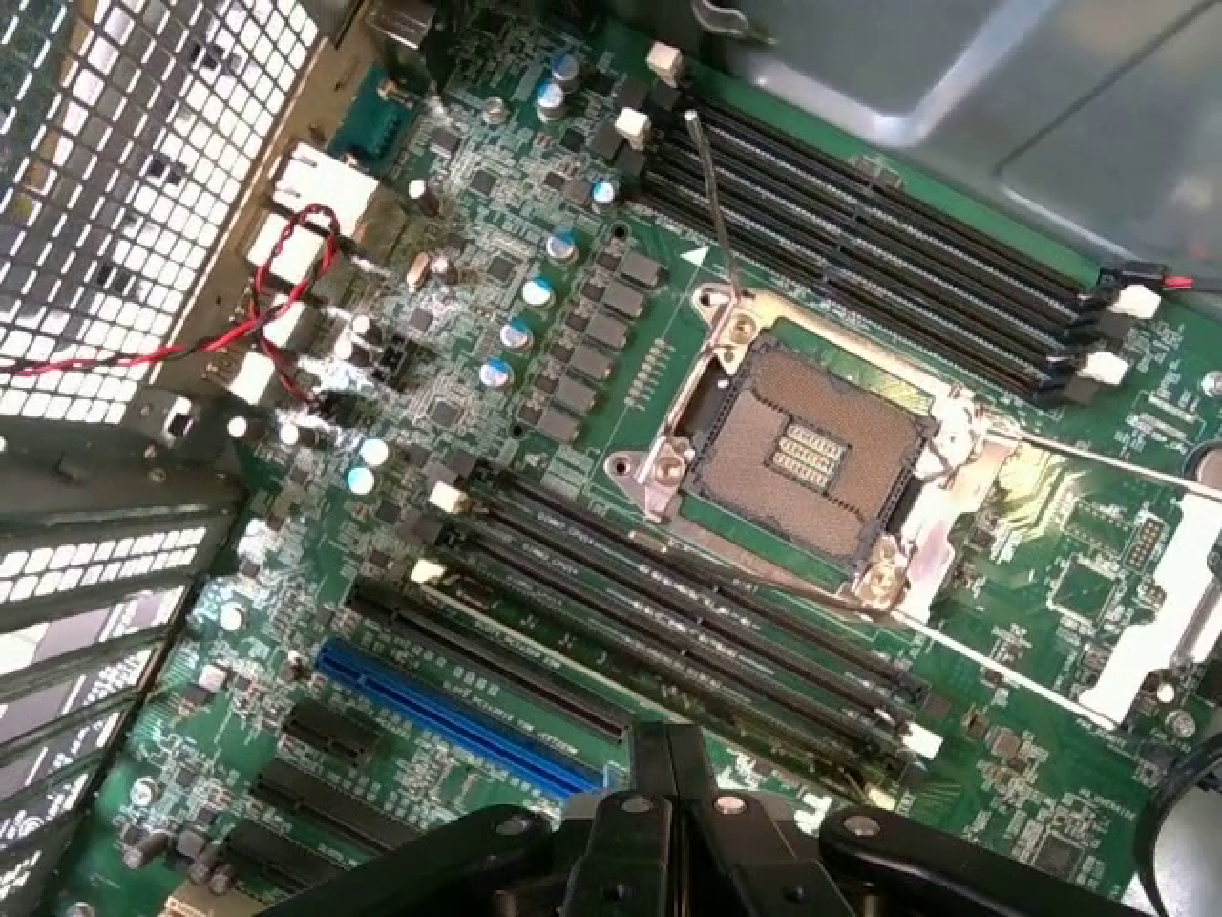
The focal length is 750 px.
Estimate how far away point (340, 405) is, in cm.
21.4
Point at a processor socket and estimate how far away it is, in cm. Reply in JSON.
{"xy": [808, 453], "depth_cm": 22.2}
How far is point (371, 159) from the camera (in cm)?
22.1
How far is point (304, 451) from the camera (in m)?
0.226
